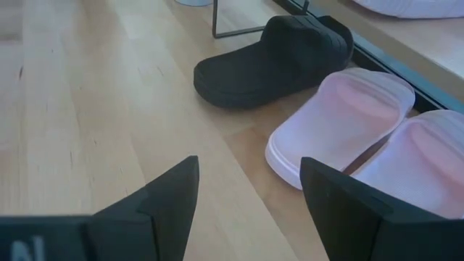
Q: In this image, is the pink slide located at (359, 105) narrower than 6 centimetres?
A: nope
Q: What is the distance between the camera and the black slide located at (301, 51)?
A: Roughly 34.0 centimetres.
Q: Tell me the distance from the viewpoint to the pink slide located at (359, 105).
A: Roughly 29.9 centimetres from the viewpoint.
